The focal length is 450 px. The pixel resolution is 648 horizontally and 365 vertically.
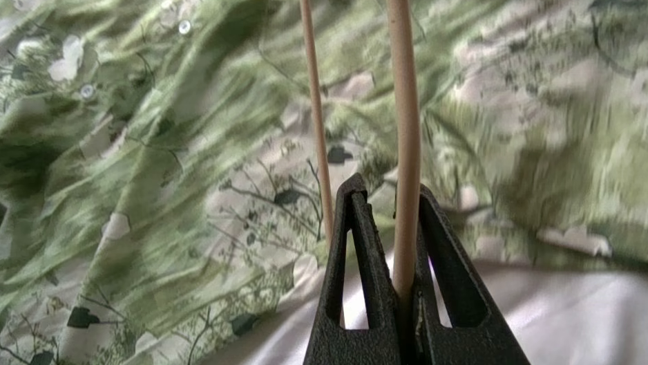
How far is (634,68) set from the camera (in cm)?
26.1

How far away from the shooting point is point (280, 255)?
305 millimetres

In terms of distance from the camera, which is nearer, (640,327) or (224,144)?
(640,327)

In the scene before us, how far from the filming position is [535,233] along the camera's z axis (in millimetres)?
250

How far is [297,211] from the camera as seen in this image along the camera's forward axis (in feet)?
1.029

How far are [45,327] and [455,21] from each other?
0.370 meters

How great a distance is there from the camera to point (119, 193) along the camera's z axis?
35.9cm

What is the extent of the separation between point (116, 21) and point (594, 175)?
417 millimetres

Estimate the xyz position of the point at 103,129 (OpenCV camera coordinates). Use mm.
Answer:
(-185, -44, 389)

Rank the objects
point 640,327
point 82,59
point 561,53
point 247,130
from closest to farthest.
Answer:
point 640,327
point 561,53
point 247,130
point 82,59

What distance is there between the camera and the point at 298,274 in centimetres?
29.1

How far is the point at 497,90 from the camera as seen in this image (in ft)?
0.925

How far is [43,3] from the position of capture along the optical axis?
0.465 meters

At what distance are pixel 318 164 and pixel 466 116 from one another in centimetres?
10.7

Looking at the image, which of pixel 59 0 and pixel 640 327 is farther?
pixel 59 0

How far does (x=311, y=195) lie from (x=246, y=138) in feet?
0.235

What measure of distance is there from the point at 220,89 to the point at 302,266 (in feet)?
0.527

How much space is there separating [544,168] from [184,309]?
0.251 m

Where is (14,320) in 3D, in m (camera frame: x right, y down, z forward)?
(-0.225, 0.101, 0.329)

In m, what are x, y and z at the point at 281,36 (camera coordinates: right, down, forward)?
(-0.034, -0.117, 0.366)

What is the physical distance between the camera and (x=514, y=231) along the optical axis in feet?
0.834

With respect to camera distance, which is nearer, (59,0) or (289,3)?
(289,3)

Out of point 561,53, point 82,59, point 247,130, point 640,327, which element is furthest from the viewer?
point 82,59
